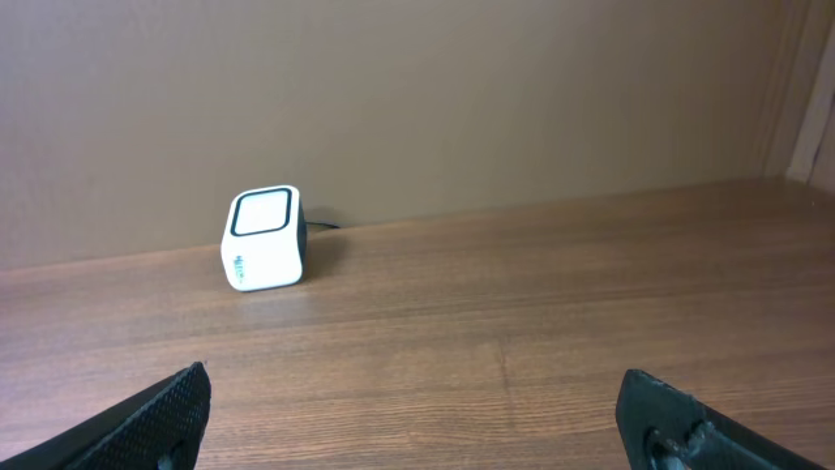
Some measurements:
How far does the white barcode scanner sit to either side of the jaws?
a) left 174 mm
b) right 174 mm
a
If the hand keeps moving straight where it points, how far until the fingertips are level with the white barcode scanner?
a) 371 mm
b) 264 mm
a
